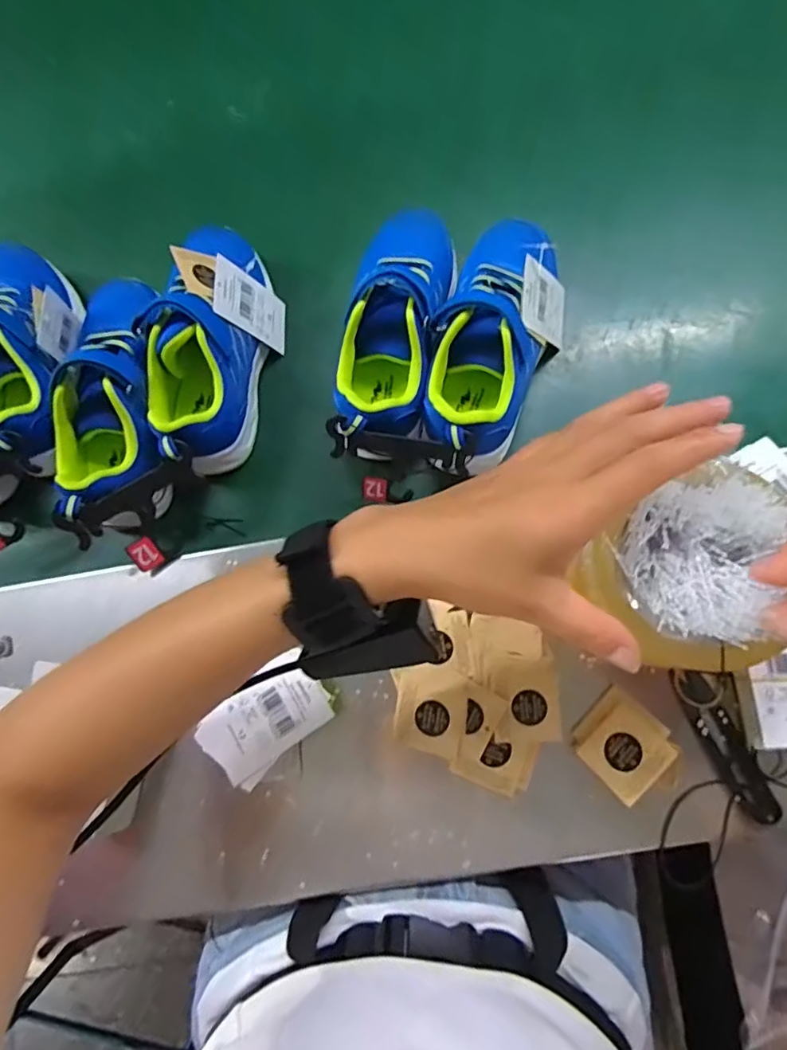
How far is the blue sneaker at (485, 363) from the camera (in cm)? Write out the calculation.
Opposite edges: (546, 236), (433, 466)
Real span parallel to the image plane ≈ 18.8 cm
Span in the image = √((546 − 433)² + (466 − 236)²) = 256 px
Focal length ≈ 550 px
Depth = focal length × real span / span in the image = 550 × 18.8 / 256 = 40.4 cm
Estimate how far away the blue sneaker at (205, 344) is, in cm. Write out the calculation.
Opposite edges: (243, 239), (176, 462)
Real span parallel to the image plane ≈ 18.6 cm
Span in the image = √((243 − 176)² + (462 − 239)²) = 233 px
Depth = focal length × real span / span in the image = 550 × 18.6 / 233 = 43.9 cm
